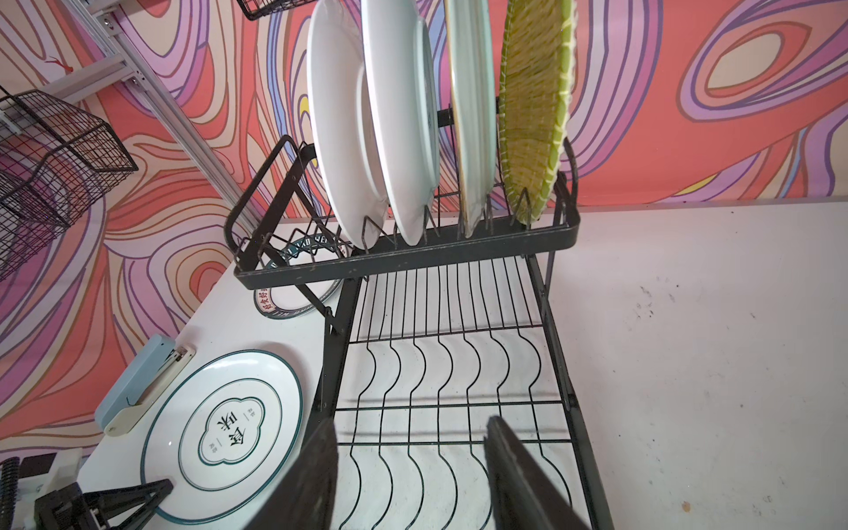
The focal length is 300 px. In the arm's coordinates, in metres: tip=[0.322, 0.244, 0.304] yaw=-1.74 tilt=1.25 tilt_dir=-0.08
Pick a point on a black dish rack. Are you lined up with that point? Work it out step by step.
Black dish rack: pixel (472, 258)
Going straight down, the gripper lands at: (484, 528)
Offset right in the image ≈ 0.035 m (as if seen from straight overhead; perspective puts the point's pixel left of the landing spot)
Offset up in the image ≈ 0.118 m
Image right, in the arm's axes = (cos(yaw), sin(yaw)) = (cos(-1.74), sin(-1.74)) = (-0.168, -0.986)
Image up, in the arm's axes = (-sin(yaw), cos(yaw)) = (0.986, -0.168)
Move = offset right · image right + offset up · image up = 0.035 · (-0.168, -0.986) + 0.118 · (0.986, -0.168) = (0.110, -0.054) m
New position = tip + move = (0.322, 0.244) + (0.110, -0.054) = (0.432, 0.190) m
Distance to move = √(0.110² + (-0.054)²) = 0.123 m
Lined up (within 0.02 m)? 0.123 ≥ 0.02, so no
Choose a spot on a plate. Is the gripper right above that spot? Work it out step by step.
Plate: pixel (399, 54)
Going straight down, the gripper lands at: (484, 528)
Offset right in the image ≈ 0.016 m (as if seen from straight overhead; perspective puts the point's pixel left of the landing spot)
Offset up in the image ≈ 0.164 m
Image right, in the arm's axes = (cos(yaw), sin(yaw)) = (cos(-1.74), sin(-1.74)) = (-0.168, -0.986)
Image up, in the arm's axes = (-sin(yaw), cos(yaw)) = (0.986, -0.168)
Move = offset right · image right + offset up · image up = 0.016 · (-0.168, -0.986) + 0.164 · (0.986, -0.168) = (0.159, -0.043) m
New position = tip + move = (0.322, 0.244) + (0.159, -0.043) = (0.481, 0.201) m
Distance to move = √(0.159² + (-0.043)²) = 0.165 m
Lined up (within 0.02 m)? 0.165 ≥ 0.02, so no
